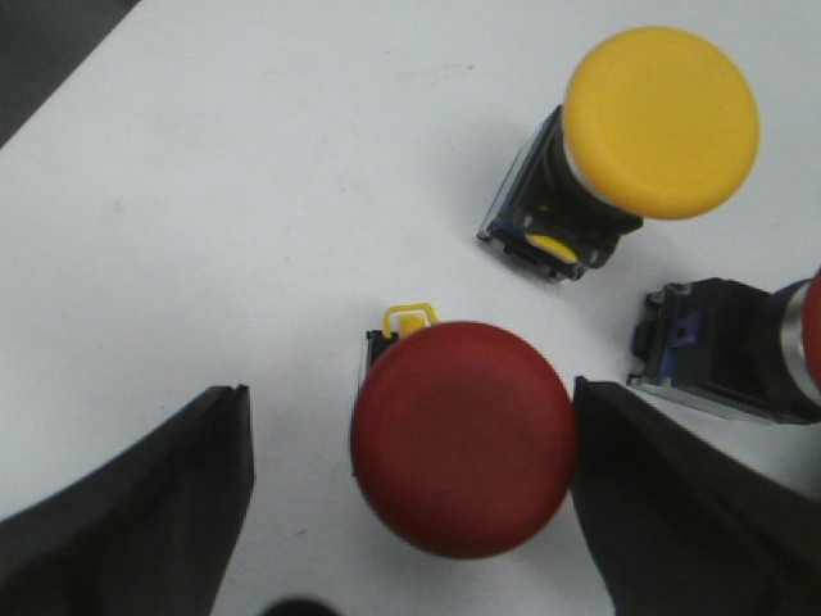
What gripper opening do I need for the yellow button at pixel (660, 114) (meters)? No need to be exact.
My estimate is 0.04 meters.
